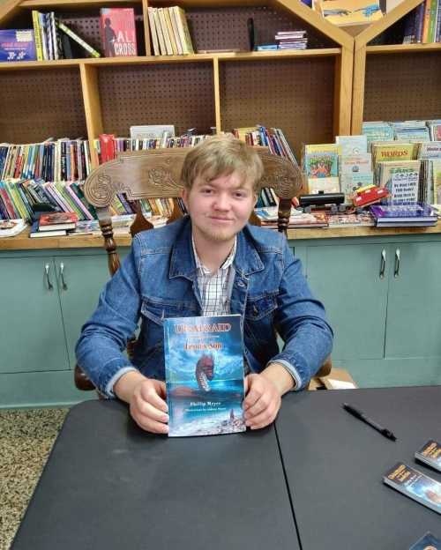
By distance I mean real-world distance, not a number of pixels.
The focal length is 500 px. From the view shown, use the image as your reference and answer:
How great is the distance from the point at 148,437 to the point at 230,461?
0.51 ft

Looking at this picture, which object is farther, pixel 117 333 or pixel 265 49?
pixel 265 49

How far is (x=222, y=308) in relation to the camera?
4.18 ft

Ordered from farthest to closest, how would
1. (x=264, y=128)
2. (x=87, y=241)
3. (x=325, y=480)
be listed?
(x=264, y=128), (x=87, y=241), (x=325, y=480)

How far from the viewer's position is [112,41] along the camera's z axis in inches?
92.9

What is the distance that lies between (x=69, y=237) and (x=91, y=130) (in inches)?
25.5

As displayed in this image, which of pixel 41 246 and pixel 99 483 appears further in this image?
pixel 41 246

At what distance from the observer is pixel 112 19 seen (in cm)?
233

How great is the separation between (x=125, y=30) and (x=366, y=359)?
6.37 feet

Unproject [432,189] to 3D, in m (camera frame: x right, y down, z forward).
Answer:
(1.02, -0.41, 2.39)

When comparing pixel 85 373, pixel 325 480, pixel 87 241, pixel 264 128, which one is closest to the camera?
pixel 325 480

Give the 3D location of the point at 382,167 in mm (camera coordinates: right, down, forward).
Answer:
(767, -512, 2363)

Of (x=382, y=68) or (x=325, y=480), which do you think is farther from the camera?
(x=382, y=68)

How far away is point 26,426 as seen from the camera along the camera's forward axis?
7.52 feet

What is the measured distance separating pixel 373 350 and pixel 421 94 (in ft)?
4.72

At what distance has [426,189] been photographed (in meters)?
2.40

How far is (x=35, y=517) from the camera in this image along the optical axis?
70 cm

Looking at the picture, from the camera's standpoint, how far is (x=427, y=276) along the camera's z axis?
2.28 meters

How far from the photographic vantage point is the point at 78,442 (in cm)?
86

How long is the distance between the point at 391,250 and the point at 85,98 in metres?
1.63

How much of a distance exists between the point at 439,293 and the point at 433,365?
375mm

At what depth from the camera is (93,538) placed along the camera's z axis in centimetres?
66

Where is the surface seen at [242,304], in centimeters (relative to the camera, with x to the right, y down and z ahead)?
(5, 7, 125)
